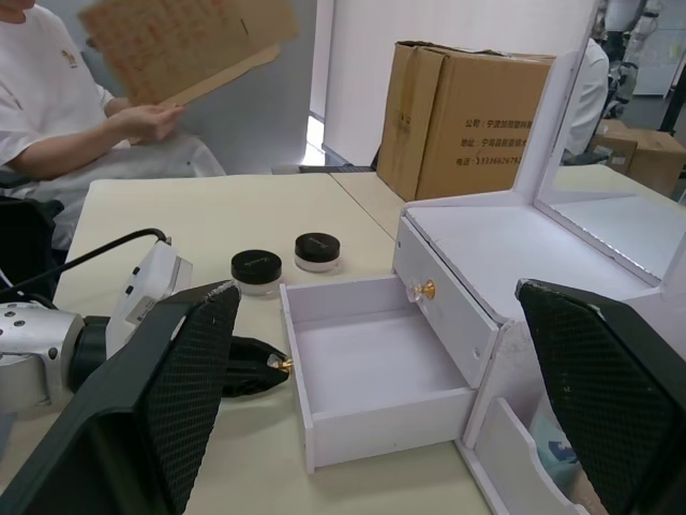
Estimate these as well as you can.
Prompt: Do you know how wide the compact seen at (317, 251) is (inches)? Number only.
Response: 2.0

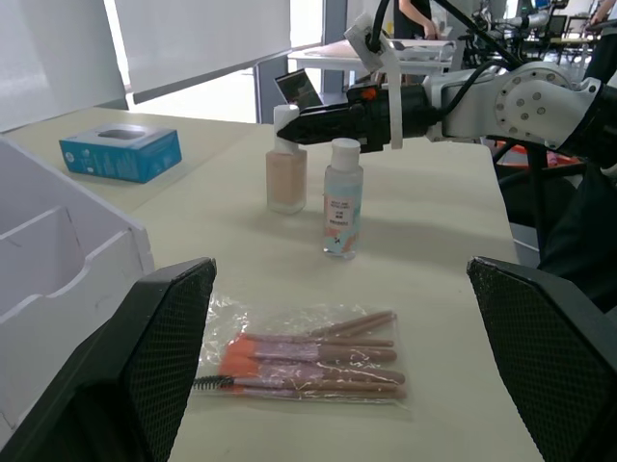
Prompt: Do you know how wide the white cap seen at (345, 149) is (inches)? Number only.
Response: 0.8

